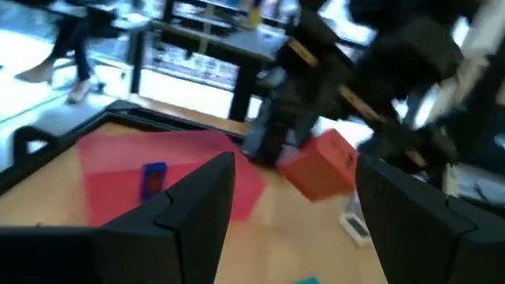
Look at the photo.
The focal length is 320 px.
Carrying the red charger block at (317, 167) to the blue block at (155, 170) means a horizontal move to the left in the frame.
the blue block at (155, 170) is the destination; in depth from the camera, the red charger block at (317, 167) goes farther
